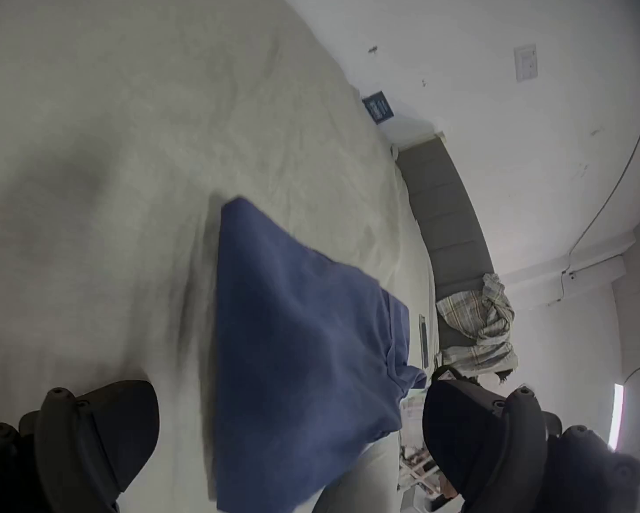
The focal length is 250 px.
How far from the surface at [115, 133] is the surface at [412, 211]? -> 118 cm
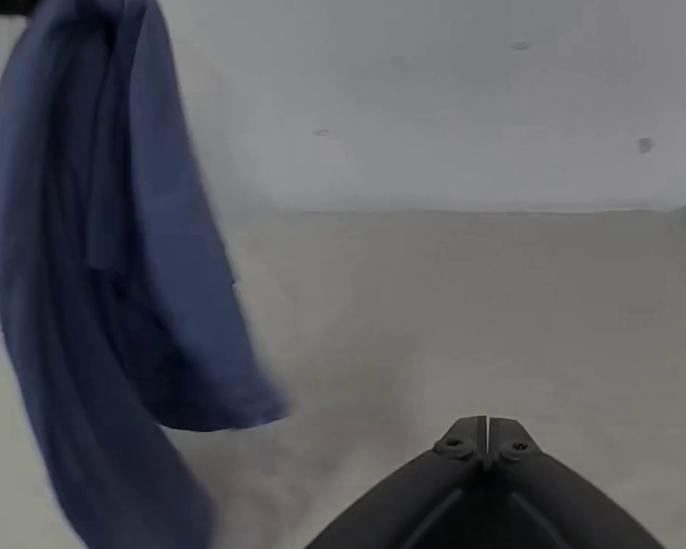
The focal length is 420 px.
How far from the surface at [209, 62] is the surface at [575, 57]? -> 130 cm
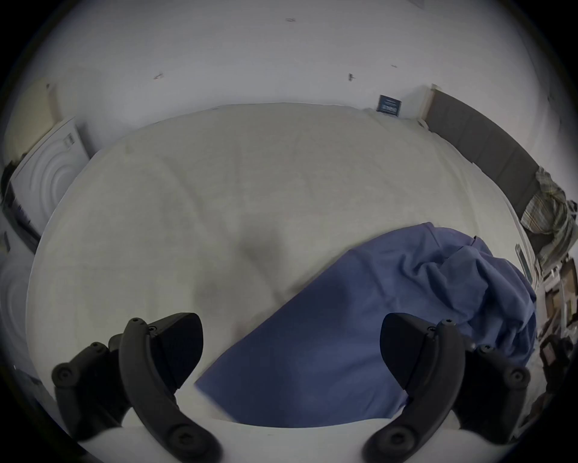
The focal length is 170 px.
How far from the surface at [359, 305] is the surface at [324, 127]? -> 48 cm
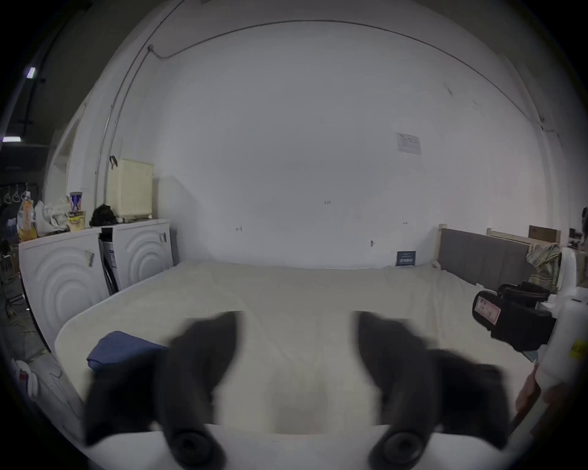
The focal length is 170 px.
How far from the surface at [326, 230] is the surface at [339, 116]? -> 88 cm
